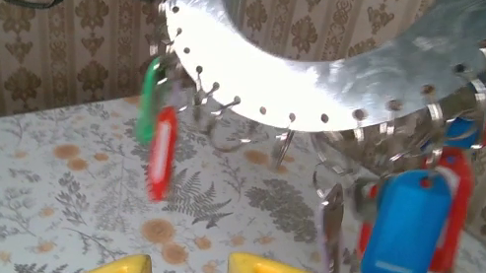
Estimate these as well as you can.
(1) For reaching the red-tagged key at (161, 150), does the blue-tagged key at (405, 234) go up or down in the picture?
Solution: Up
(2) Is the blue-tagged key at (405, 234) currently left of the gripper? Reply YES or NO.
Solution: NO
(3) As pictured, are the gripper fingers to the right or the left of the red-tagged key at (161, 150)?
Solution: Right
